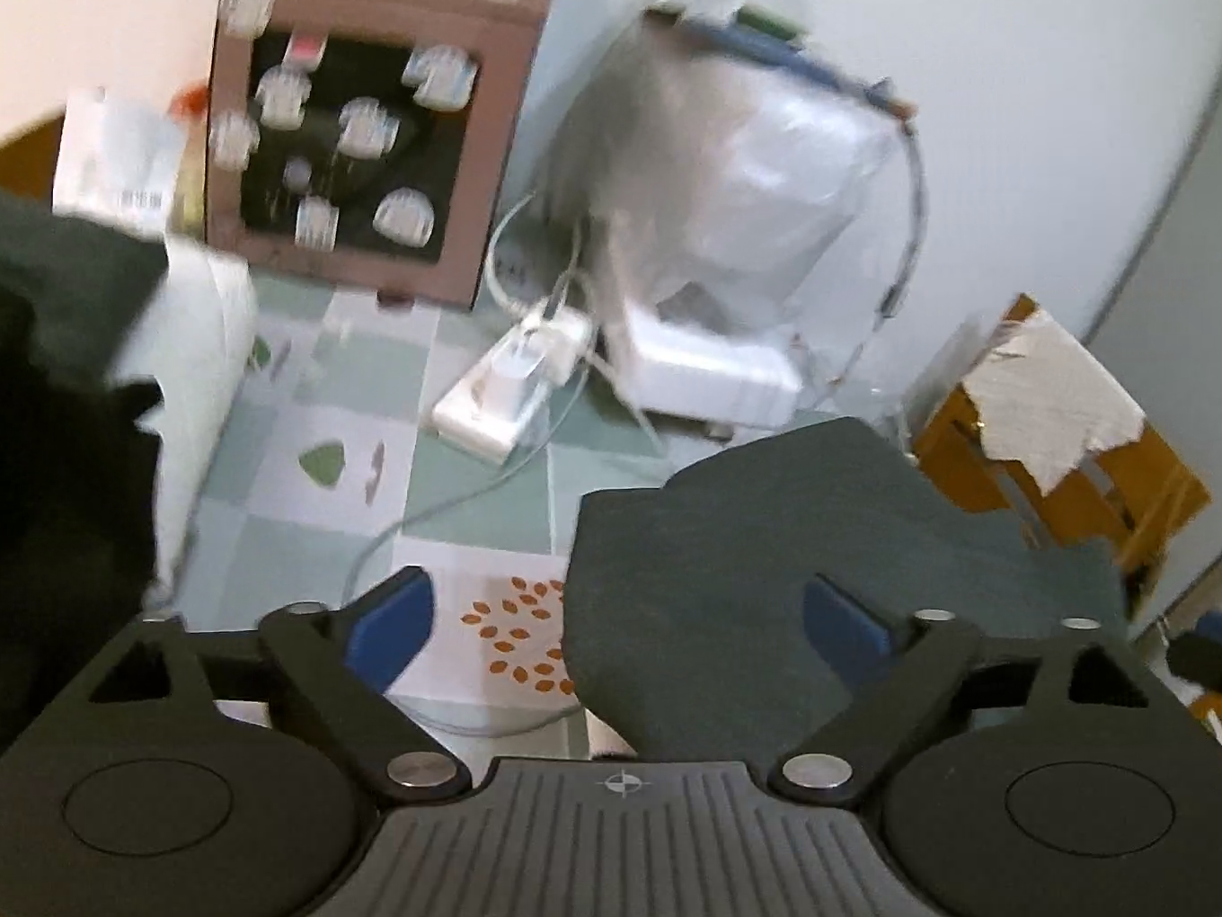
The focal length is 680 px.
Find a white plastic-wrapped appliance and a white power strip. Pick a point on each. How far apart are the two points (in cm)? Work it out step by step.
White plastic-wrapped appliance: pixel (748, 219), depth ≈ 43.1 cm
White power strip: pixel (511, 378), depth ≈ 43.5 cm
Offset in the image plane ≈ 18.8 cm
Depth offset = 43.5 - 43.1 = 0.4 cm
Straight-line distance = √(offset in the image plane² + depth offset²) = √(18.8² + 0.4²) = 18.8 cm
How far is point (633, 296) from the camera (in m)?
0.525
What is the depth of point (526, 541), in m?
0.419
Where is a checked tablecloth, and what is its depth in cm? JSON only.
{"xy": [316, 562], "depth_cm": 35.7}
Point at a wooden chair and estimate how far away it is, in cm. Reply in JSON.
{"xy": [1071, 472], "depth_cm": 77.8}
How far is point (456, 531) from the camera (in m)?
0.407
